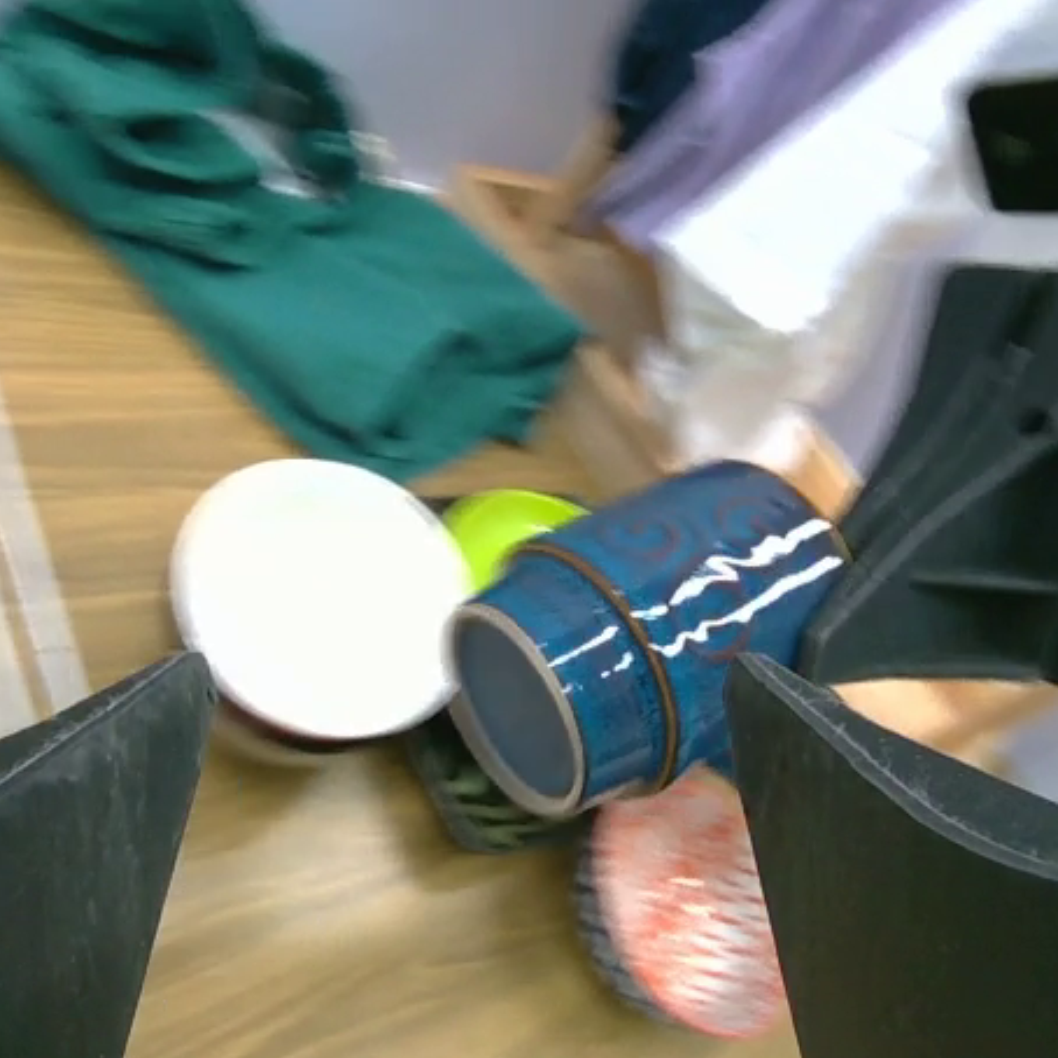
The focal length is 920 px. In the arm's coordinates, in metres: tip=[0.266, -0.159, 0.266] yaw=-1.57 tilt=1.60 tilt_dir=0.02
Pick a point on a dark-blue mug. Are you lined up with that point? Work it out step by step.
Dark-blue mug: pixel (588, 658)
Going straight down, the gripper lands at: (102, 1036)
Gap right in the picture ≈ 0.034 m
Gap up in the picture ≈ 0.025 m
Picture right, in the arm's axes = (cos(yaw), sin(yaw)) = (cos(-1.57), sin(-1.57)) = (0.001, -1.000)
Picture up, in the arm's axes = (-sin(yaw), cos(yaw)) = (1.000, 0.001)
Move = gap right × picture right + gap up × picture up = 0.034 × (0.001, -1.000) + 0.025 × (1.000, 0.001) = (0.025, -0.034) m
Target = tip + move = (0.266, -0.159) + (0.025, -0.034) = (0.291, -0.193) m
Length of the move = √(0.025² + (-0.034)²) = 0.042 m
Lined up (within 0.02 m)? 0.042 ≥ 0.02, so no
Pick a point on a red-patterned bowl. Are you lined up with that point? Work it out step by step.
Red-patterned bowl: pixel (672, 912)
Going straight down, the gripper lands at: (102, 1036)
Gap right in the picture ≈ 0.216 m
Gap up in the picture ≈ 0.069 m
Picture right, in the arm's axes = (cos(yaw), sin(yaw)) = (cos(-1.57), sin(-1.57)) = (0.001, -1.000)
Picture up, in the arm's axes = (-sin(yaw), cos(yaw)) = (1.000, 0.001)
Move = gap right × picture right + gap up × picture up = 0.216 × (0.001, -1.000) + 0.069 × (1.000, 0.001) = (0.069, -0.216) m
Target = tip + move = (0.266, -0.159) + (0.069, -0.216) = (0.335, -0.375) m
Length of the move = √(0.069² + (-0.216)²) = 0.227 m
Lined up (within 0.02 m)? 0.227 ≥ 0.02, so no
